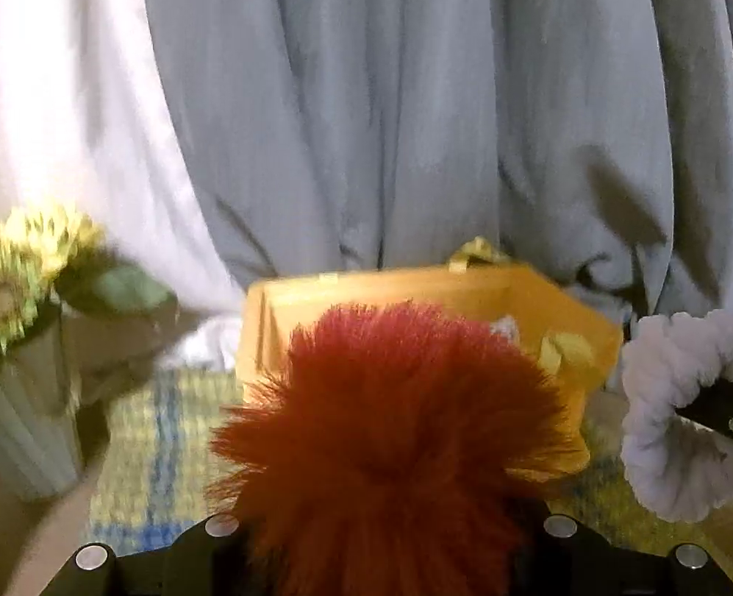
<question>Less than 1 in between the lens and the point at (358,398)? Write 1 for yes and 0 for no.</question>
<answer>0</answer>
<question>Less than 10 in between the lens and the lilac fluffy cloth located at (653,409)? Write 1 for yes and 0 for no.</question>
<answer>1</answer>
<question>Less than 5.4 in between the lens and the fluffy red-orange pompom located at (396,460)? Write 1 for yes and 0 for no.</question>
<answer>1</answer>
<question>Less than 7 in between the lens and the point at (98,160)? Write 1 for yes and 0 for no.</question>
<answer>0</answer>
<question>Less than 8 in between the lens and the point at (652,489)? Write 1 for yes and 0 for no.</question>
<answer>1</answer>
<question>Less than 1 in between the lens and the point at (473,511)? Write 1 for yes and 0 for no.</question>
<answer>0</answer>
